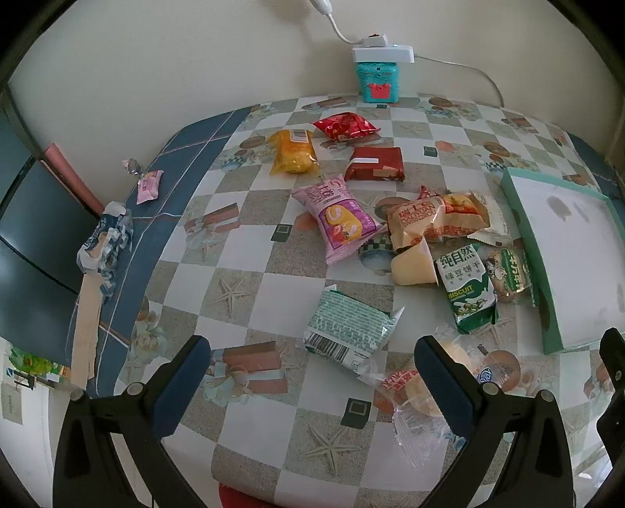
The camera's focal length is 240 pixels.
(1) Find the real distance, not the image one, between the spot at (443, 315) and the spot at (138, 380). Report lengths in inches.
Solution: approx. 13.5 inches
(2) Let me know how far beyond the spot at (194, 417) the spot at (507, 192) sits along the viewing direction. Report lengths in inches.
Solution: approx. 1.2 inches
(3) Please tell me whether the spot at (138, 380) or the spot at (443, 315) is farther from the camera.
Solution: the spot at (138, 380)
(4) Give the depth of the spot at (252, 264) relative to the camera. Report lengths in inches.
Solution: approx. 10.0 inches
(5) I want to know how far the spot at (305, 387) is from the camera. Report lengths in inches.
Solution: approx. 7.2 inches
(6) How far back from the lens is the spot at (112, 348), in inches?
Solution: approx. 9.7 inches
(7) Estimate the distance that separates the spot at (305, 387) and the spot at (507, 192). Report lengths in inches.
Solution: approx. 12.5 inches
